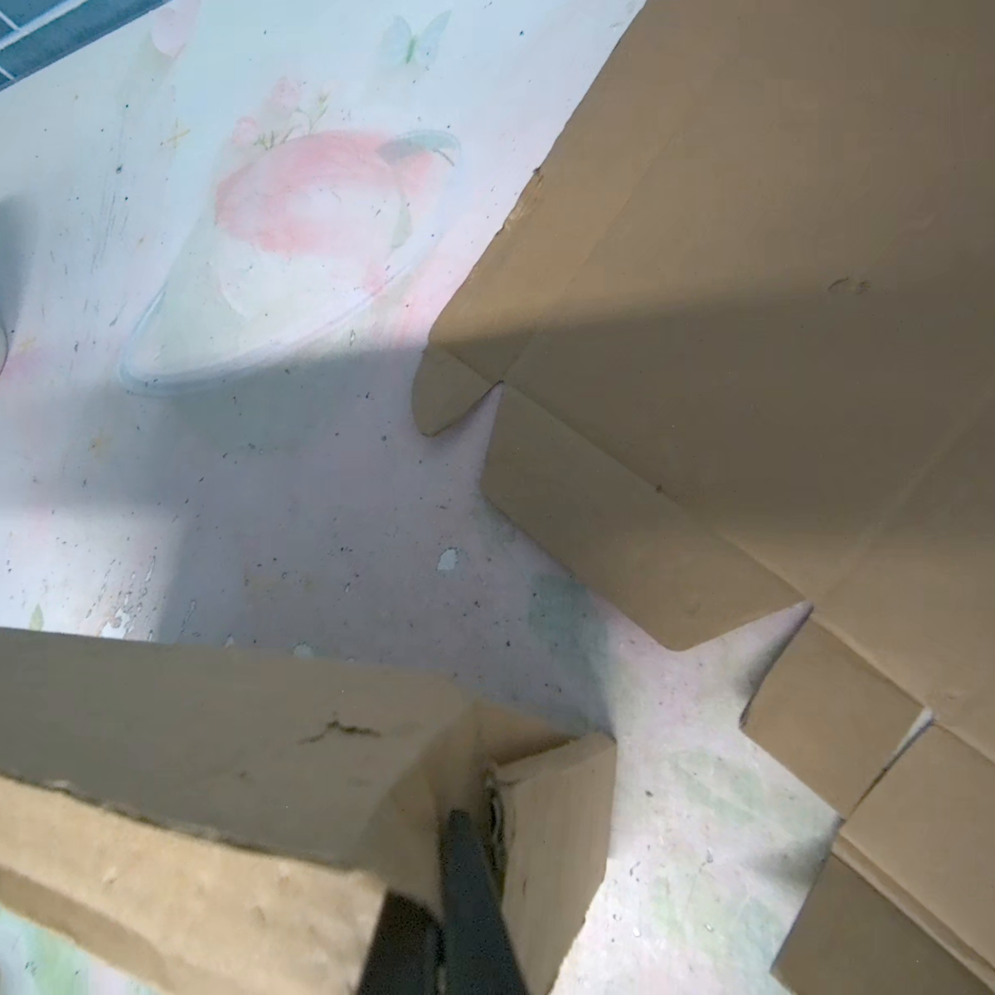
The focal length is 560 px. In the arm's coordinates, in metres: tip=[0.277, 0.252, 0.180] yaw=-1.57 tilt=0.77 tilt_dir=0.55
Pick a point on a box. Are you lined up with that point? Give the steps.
Box: at (915, 301)
Where the gripper would land if lowered straight down: (603, 707)
Offset right in the picture ≈ 0.125 m
Offset up in the picture ≈ 0.147 m
Picture right, in the arm's axes = (cos(yaw), sin(yaw)) = (cos(-1.57), sin(-1.57)) = (0.001, -1.000)
Picture up, in the arm's axes = (-sin(yaw), cos(yaw)) = (1.000, 0.001)
Move = offset right * picture right + offset up * picture up = 0.125 * (0.001, -1.000) + 0.147 * (1.000, 0.001) = (0.147, -0.125) m
New position = tip + move = (0.277, 0.252) + (0.147, -0.125) = (0.424, 0.127) m
Length of the move = sqrt(0.147^2 + (-0.125)^2) = 0.193 m
Lined up (within 0.02 m)? 0.193 >= 0.02, so no
